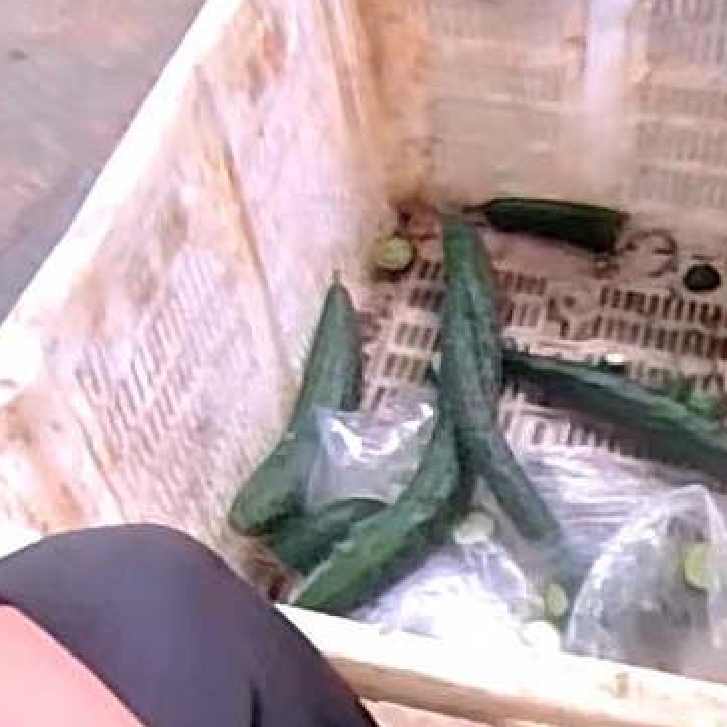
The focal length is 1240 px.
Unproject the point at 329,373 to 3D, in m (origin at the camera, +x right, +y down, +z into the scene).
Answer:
(-0.027, 0.008, 1.005)

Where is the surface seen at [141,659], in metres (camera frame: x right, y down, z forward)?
(-0.079, 0.106, 0.450)

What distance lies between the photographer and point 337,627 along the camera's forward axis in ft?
1.697

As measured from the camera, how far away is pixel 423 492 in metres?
0.941

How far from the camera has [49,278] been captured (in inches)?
25.68

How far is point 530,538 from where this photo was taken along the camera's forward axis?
35.57 inches

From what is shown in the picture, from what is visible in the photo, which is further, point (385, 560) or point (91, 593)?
point (385, 560)

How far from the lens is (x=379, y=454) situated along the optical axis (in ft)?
3.116

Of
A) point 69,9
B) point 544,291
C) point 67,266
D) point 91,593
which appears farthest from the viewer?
point 69,9

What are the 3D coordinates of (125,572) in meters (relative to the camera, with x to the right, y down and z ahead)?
(-0.084, 0.074, 0.445)

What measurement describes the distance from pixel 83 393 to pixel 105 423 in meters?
0.036

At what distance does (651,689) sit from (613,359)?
1.791ft

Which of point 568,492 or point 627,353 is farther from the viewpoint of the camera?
point 627,353

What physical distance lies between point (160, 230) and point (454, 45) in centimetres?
42.4

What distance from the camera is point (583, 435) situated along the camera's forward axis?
0.974 m

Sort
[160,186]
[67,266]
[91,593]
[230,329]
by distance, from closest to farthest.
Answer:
[91,593] → [67,266] → [160,186] → [230,329]

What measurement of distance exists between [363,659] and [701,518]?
1.434 ft

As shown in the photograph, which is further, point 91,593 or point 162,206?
point 162,206

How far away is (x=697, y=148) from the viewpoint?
1.068 m

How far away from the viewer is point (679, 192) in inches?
43.53

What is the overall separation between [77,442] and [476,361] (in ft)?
1.195

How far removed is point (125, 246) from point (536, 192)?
537mm

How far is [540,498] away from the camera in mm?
922
